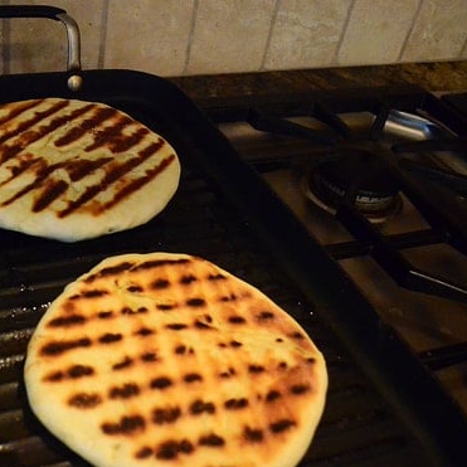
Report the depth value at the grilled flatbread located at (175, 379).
About 58.5 cm
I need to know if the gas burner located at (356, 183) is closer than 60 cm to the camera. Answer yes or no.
No
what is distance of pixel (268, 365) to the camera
About 60.2 cm
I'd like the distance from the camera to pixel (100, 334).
About 60.3 cm
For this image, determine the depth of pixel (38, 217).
About 66.9 cm
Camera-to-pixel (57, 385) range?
About 57.3 cm
